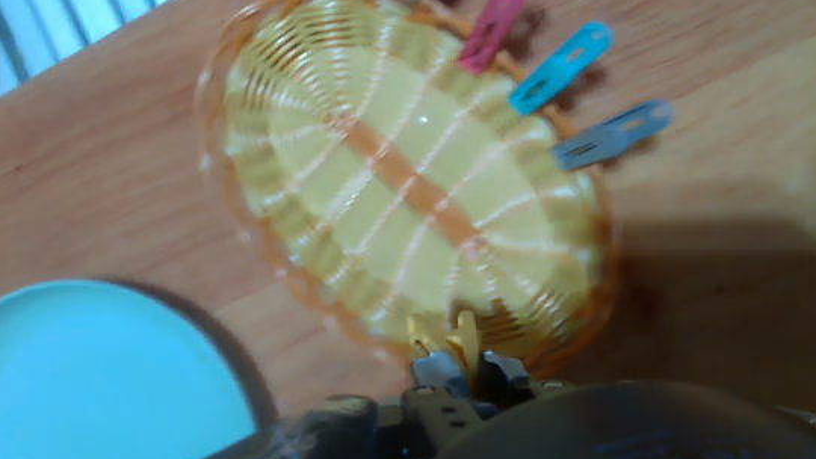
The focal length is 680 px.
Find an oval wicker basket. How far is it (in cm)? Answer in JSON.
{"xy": [408, 203], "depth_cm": 34.3}
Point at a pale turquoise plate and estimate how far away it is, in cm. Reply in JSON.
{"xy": [86, 399], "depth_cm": 39.3}
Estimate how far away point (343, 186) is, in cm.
34.8
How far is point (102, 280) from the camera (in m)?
0.391
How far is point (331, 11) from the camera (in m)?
0.332
